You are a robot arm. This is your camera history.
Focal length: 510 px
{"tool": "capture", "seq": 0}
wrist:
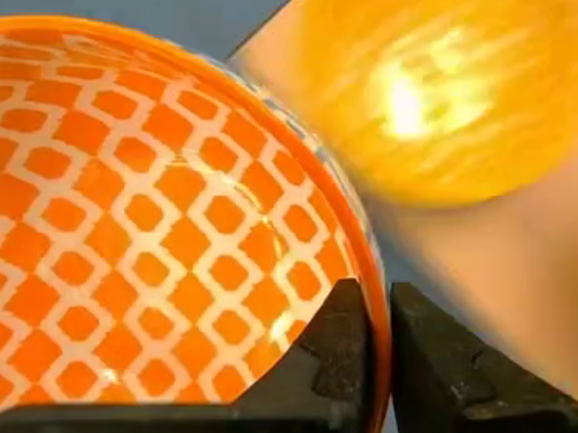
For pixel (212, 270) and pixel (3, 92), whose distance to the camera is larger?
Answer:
Pixel (212, 270).
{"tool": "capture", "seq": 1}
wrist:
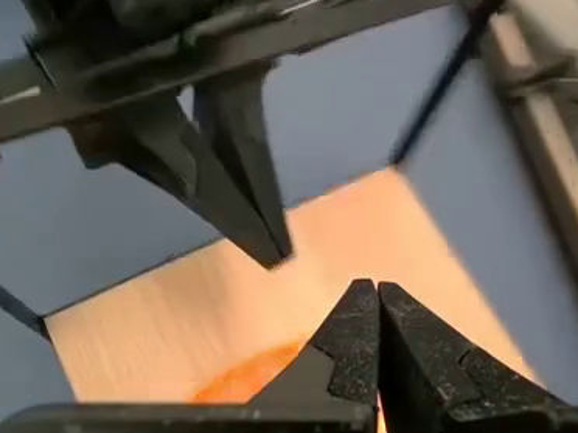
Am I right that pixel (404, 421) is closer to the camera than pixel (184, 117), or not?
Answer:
Yes.
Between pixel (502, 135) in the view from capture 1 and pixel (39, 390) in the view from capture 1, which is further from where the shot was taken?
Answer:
Pixel (502, 135) in the view from capture 1.
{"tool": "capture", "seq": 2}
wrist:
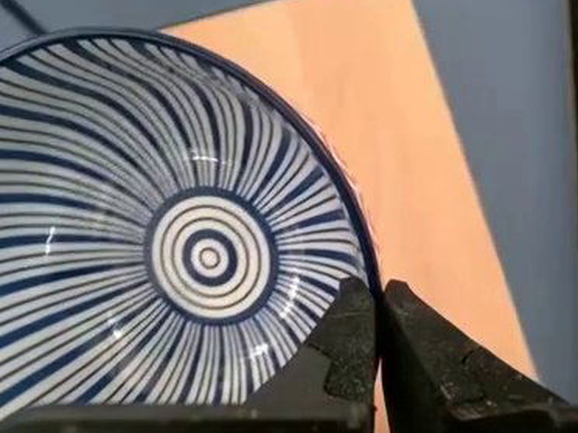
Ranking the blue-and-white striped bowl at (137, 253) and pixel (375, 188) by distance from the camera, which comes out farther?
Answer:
Pixel (375, 188).
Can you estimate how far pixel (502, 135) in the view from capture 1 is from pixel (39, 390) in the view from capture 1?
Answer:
34.6 centimetres.
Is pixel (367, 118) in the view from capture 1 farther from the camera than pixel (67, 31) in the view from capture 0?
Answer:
Yes.
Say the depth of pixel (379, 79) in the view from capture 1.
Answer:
38.6 centimetres.
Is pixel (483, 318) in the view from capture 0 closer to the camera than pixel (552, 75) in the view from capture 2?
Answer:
Yes.
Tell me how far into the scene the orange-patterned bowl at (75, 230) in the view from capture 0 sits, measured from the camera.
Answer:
14.5 centimetres.
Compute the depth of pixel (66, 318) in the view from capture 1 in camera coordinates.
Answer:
22.7 centimetres.
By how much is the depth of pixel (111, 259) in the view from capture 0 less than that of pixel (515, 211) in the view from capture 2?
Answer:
16.7 centimetres.
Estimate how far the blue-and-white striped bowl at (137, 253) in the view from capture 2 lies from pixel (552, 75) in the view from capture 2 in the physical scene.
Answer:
31.2 centimetres.
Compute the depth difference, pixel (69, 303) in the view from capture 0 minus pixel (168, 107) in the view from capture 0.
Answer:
2.2 centimetres.
